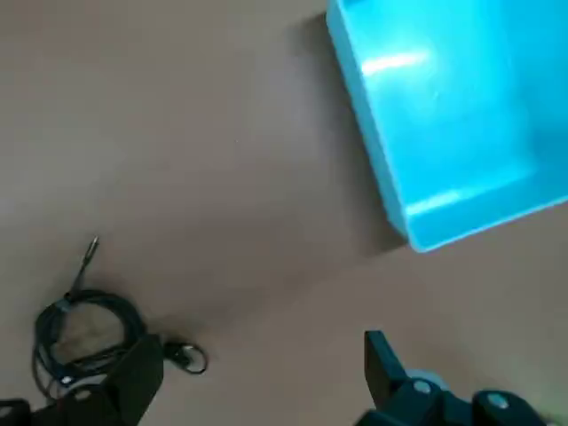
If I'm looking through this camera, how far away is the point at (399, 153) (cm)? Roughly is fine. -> About 47cm.
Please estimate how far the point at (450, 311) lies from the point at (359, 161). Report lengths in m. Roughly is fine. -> About 0.27m.
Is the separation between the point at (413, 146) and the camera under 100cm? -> Yes.
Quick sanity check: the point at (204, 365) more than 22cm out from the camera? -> Yes.
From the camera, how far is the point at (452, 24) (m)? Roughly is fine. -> About 0.45m.
